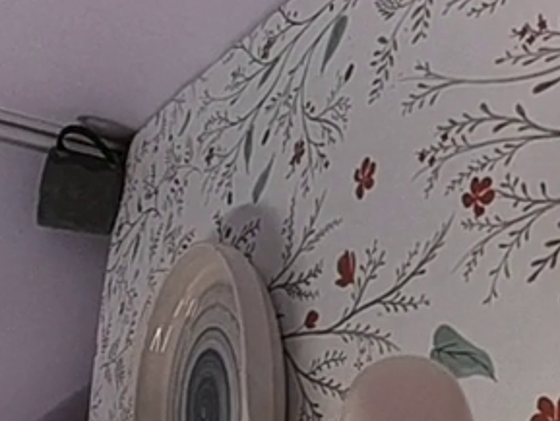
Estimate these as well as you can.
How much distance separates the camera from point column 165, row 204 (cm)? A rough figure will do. 55 centimeters
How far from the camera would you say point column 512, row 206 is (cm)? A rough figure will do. 20 centimeters
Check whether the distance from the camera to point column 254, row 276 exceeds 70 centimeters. no
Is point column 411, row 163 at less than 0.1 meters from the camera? no
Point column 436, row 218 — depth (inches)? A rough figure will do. 9 inches
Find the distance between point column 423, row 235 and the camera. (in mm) 236 millimeters
